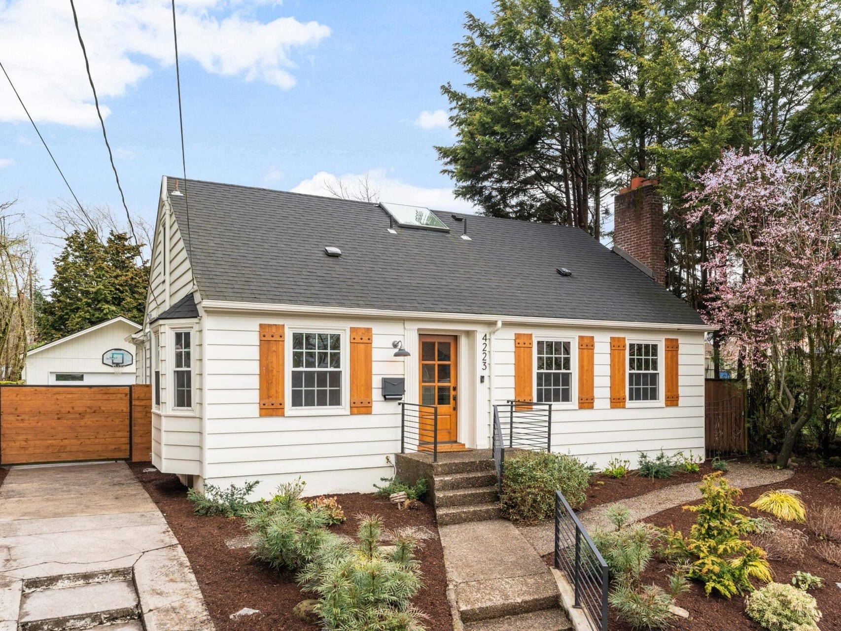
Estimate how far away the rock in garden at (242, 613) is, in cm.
499.6
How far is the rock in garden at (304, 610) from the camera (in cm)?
495.7
